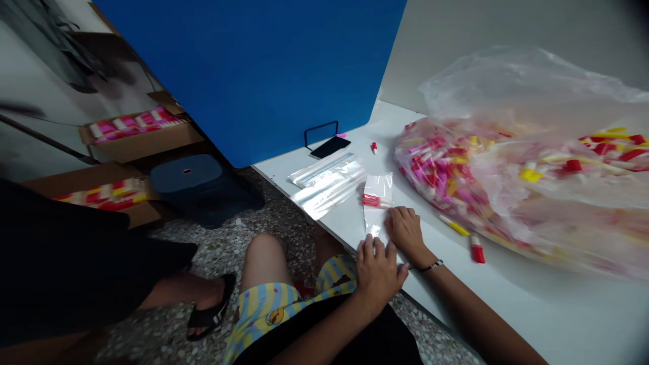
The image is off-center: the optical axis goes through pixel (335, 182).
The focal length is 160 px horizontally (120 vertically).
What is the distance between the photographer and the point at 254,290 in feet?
1.158

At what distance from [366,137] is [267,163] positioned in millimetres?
408

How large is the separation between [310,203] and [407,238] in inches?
9.26

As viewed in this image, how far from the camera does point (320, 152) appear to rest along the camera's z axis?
556mm

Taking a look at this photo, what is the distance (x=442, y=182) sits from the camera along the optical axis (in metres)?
0.385

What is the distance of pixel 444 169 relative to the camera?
1.267 ft

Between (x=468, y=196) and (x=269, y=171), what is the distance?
522 mm

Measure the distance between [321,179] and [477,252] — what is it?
0.424 metres

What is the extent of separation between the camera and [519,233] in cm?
29.9

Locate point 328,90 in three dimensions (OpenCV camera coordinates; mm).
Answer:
(-19, -349, 458)

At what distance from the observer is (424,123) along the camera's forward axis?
54.2 cm

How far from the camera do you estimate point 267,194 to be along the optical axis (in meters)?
1.141

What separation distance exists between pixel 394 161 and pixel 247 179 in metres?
1.079

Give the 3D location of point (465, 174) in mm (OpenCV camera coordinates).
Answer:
(288, -22, 349)

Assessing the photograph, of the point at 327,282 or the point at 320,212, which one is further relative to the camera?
the point at 327,282

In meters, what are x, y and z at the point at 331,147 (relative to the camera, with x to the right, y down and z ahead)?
(-0.011, -0.162, 0.574)

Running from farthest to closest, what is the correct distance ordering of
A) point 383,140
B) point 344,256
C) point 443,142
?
1. point 383,140
2. point 344,256
3. point 443,142

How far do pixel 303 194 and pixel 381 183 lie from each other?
0.211 metres

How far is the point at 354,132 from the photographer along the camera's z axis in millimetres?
665

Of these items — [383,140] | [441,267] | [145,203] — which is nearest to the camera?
[441,267]

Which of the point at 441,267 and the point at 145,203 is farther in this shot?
the point at 145,203

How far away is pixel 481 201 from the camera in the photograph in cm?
33.4
